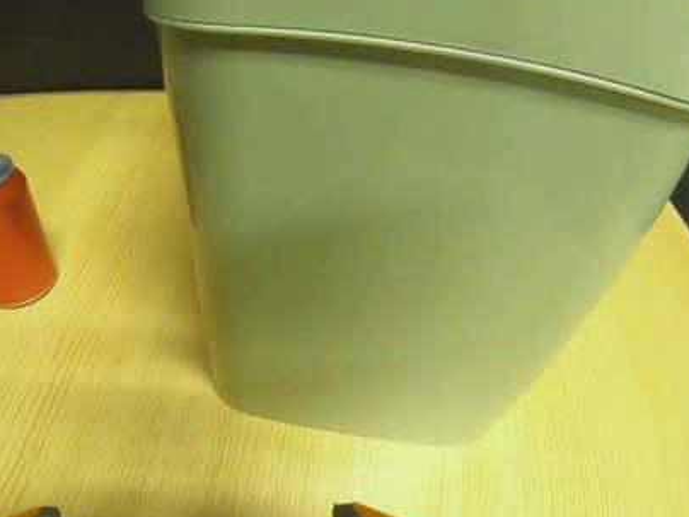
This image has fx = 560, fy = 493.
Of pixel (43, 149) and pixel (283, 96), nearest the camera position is pixel (283, 96).
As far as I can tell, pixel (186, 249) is forty-one centimetres from the camera.
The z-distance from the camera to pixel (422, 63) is fourteen centimetres.
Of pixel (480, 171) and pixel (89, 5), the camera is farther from pixel (89, 5).
